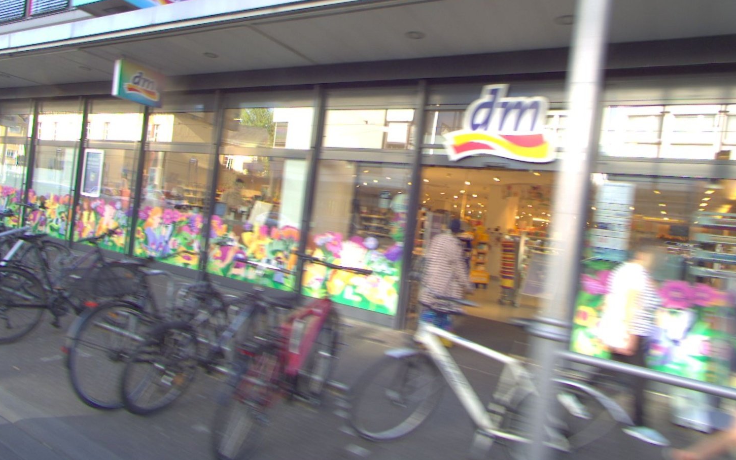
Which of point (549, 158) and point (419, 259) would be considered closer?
point (549, 158)

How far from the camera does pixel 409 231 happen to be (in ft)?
21.0

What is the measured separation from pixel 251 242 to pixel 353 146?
2206 mm

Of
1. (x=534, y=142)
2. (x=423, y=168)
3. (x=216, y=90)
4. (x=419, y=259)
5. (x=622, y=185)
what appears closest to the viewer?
(x=622, y=185)

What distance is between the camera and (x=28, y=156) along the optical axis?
1454cm

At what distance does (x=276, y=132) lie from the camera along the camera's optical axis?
1054 centimetres

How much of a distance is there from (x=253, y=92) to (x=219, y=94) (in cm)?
74

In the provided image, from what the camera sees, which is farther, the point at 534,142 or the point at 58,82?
the point at 58,82

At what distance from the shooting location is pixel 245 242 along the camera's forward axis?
8.06m

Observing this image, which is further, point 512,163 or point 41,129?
point 41,129

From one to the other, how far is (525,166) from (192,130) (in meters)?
8.71

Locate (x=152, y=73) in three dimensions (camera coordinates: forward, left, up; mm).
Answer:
(8443, 3586, 2519)

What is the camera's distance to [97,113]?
413 inches

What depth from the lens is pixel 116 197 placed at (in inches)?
459

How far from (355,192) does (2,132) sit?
12.1m

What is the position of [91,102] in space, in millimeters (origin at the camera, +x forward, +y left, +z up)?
(10644, 5813, 2578)

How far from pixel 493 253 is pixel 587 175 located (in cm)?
1383

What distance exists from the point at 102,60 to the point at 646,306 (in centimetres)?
870

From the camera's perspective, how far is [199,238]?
8682 mm

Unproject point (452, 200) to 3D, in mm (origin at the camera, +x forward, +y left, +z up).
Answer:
(25622, -4377, 1458)

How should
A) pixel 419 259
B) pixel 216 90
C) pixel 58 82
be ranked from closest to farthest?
pixel 419 259 < pixel 216 90 < pixel 58 82

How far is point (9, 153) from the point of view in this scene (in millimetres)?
14045

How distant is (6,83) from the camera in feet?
38.3
